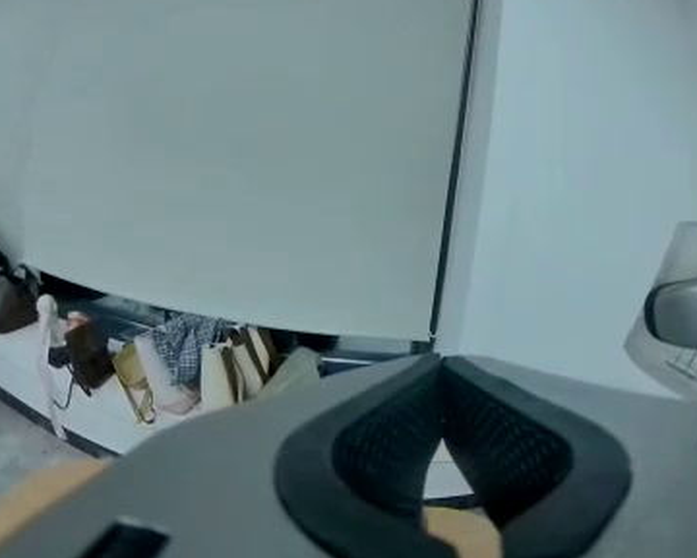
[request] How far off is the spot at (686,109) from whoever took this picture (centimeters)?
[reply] 54.3 centimeters
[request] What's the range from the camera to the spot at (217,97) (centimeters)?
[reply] 84.8 centimeters
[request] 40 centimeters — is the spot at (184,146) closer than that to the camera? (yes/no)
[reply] No
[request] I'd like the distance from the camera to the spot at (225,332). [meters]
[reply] 0.955 meters
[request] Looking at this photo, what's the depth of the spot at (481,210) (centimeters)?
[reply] 68.4 centimeters
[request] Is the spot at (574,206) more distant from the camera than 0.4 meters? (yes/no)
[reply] Yes
